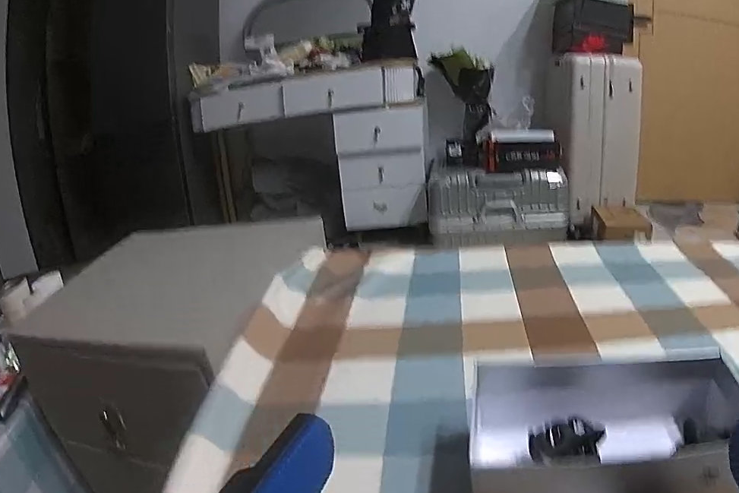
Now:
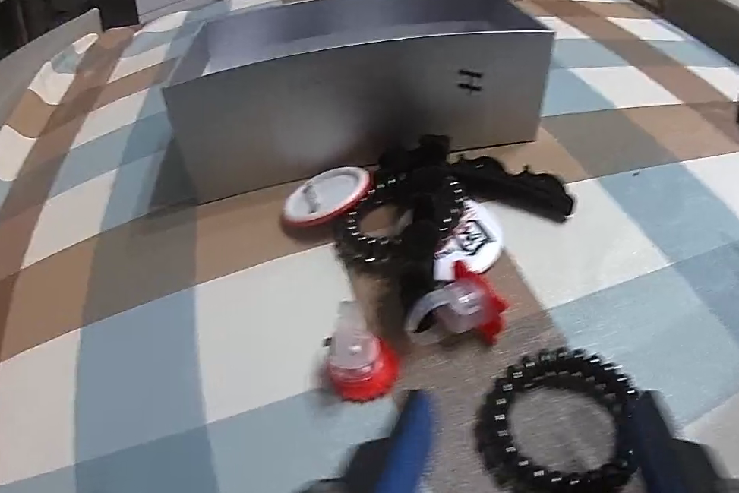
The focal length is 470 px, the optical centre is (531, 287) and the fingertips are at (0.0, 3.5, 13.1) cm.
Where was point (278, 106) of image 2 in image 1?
[558, 488]
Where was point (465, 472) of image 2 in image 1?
out of view
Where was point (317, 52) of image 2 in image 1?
[597, 467]
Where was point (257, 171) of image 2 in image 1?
out of view
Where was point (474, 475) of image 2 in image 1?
out of view
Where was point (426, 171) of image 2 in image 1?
out of view
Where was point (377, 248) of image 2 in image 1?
out of view
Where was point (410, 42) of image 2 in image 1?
[669, 459]
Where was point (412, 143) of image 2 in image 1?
out of view
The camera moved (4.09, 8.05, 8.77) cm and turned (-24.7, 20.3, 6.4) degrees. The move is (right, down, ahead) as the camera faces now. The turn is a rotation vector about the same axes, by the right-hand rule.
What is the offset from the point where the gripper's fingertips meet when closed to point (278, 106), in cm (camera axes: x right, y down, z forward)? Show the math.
In image 1: (558, 488)
Lens distortion: too large to triangulate
Depth by eye ~ 16.8 cm
Right of the camera ~ -10.8 cm
Down from the camera ~ -7.7 cm
From the fingertips = (right, down, depth) - fingertips = (-10.8, -7.7, 16.8) - (0.0, 3.5, 13.1) = (-10.8, -11.2, 3.7) cm
If I closed now, would that point be between the fingertips? no
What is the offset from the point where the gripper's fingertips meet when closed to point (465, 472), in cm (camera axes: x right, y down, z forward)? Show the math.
In image 1: out of view, so can't triangulate
Depth by eye ~ 12.8 cm
Right of the camera ~ -1.9 cm
Down from the camera ~ 5.4 cm
From the fingertips = (right, down, depth) - fingertips = (-1.9, 5.4, 12.8) - (0.0, 3.5, 13.1) = (-1.9, 1.9, -0.3) cm
If I closed now, would that point be between the fingertips? maybe
